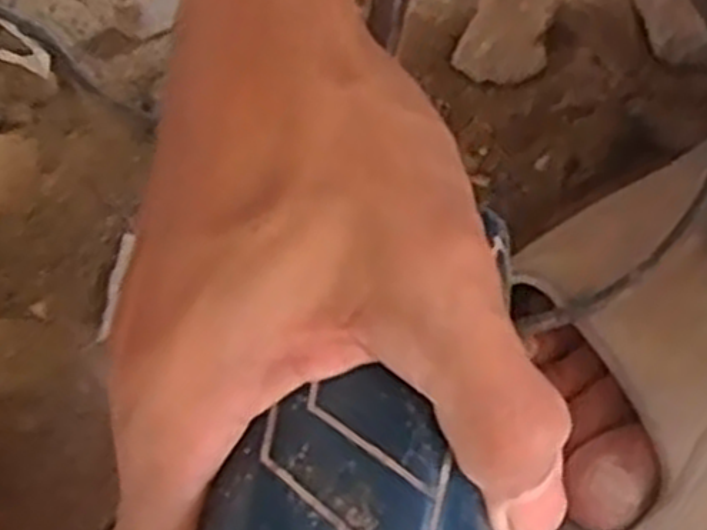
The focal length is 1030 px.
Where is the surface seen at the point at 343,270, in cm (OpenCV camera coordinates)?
(-0.2, 0.1, 21.4)

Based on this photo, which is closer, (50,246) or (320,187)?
(320,187)

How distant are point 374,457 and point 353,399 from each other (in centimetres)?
1.3

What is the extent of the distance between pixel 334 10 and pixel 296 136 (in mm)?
30

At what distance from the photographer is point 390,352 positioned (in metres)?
0.211

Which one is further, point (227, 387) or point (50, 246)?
point (50, 246)

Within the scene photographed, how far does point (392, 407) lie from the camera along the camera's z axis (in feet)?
0.715

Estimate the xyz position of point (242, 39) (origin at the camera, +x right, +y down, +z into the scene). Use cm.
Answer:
(-2.4, -4.9, 22.4)

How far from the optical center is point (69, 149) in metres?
0.475

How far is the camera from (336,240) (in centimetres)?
21.1

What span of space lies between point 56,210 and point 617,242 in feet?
0.783

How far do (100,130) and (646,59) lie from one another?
27.7 centimetres

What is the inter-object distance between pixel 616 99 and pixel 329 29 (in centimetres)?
31.9

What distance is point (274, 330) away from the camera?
21.4 centimetres

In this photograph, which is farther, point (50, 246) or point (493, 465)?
point (50, 246)

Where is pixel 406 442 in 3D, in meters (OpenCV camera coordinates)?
(0.011, 0.037, 0.215)

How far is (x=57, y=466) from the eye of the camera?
0.383 metres

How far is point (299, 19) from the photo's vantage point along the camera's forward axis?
0.220 m

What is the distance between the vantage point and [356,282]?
214 millimetres

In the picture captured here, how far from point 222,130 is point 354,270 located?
0.042m

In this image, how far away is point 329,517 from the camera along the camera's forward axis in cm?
20.6
